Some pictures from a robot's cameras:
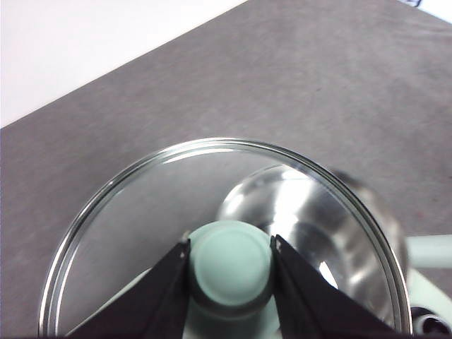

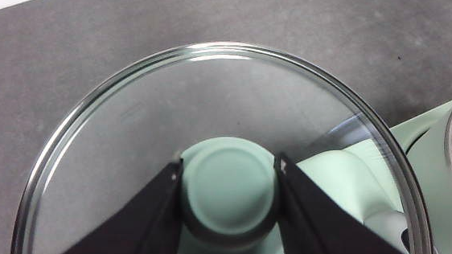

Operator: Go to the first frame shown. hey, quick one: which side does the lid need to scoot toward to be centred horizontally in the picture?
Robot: left
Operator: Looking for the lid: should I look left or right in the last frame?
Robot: left
